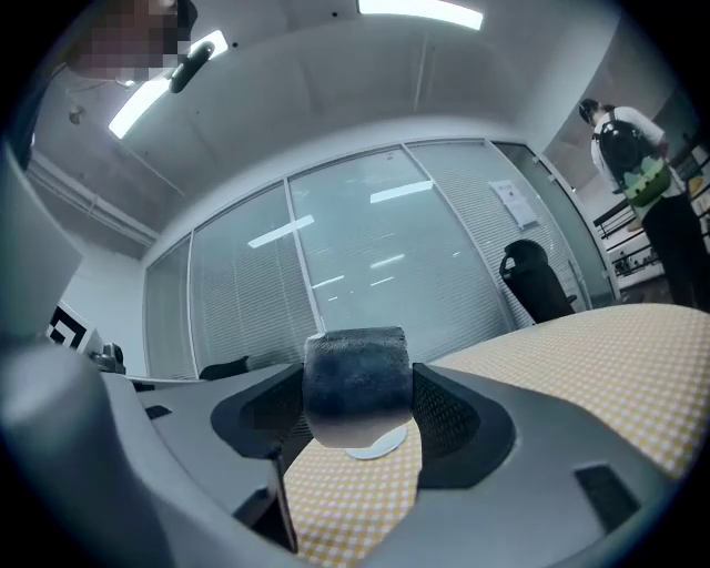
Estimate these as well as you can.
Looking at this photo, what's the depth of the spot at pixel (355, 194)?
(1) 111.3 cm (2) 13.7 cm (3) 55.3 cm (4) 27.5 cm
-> 1
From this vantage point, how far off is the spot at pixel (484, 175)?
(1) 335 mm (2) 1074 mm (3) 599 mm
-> 2
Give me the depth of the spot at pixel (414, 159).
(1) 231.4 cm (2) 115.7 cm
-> 2
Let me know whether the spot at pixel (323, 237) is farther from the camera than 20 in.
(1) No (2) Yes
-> 2
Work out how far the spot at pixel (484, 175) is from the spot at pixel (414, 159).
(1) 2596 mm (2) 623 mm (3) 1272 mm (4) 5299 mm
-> 2
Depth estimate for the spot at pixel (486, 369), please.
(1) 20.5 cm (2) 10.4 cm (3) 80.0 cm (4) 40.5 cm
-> 4
